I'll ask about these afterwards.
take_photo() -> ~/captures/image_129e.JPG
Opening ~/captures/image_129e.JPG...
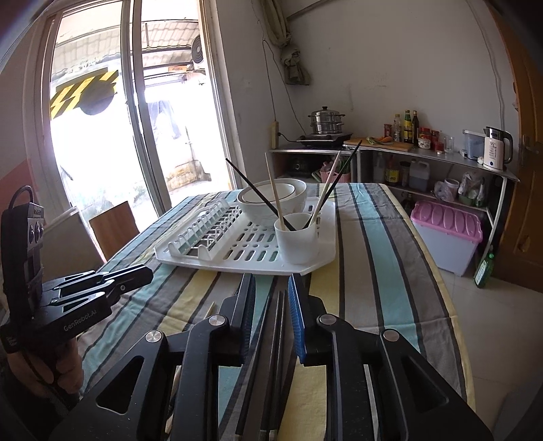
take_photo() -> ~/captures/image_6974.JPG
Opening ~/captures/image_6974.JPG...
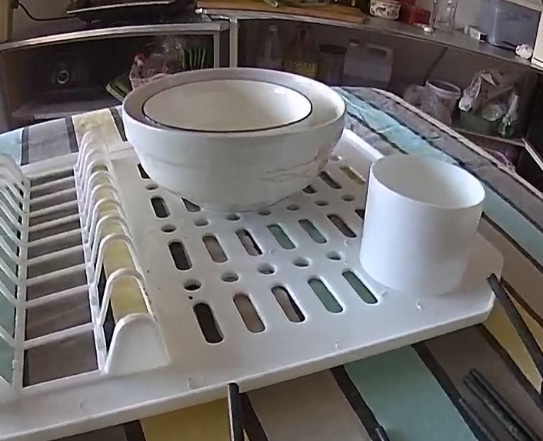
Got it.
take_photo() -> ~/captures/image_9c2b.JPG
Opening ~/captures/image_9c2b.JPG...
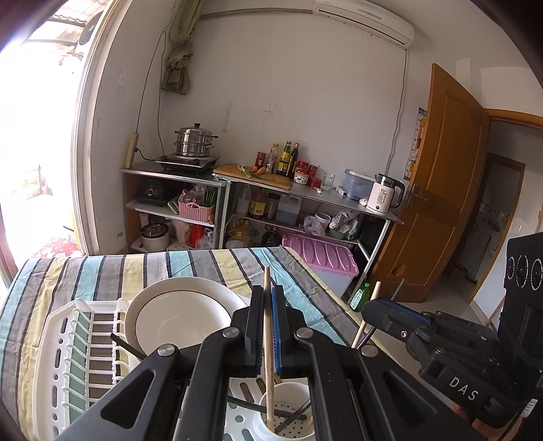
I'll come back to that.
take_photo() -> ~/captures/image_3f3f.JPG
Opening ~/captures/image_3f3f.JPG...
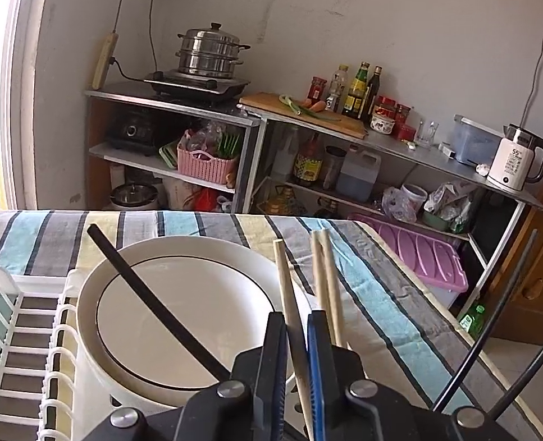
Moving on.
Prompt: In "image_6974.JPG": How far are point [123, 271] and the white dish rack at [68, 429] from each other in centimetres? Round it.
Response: 8 cm

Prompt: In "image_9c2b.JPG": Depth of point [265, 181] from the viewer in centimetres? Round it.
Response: 112 cm

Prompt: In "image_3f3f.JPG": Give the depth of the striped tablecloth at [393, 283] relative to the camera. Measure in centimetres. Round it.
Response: 42 cm

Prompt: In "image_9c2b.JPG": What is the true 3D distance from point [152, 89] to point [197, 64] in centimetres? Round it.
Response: 44 cm

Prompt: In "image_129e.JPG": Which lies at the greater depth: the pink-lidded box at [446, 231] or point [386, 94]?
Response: point [386, 94]

